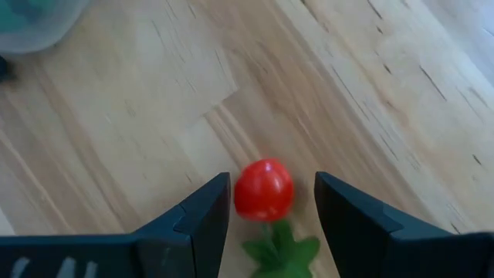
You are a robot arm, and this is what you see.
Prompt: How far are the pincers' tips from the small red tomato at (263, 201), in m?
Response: Approximately 0.010 m.

